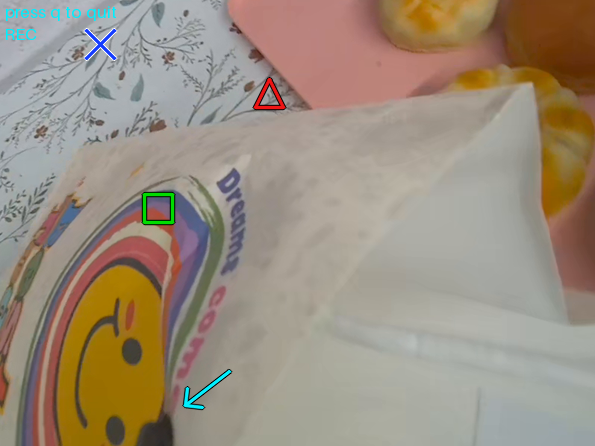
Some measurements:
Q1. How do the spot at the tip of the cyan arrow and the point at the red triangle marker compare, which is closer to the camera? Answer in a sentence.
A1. It's the spot at the tip of the cyan arrow.

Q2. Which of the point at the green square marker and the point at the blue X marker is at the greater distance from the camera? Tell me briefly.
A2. Looks like the point at the blue X marker.

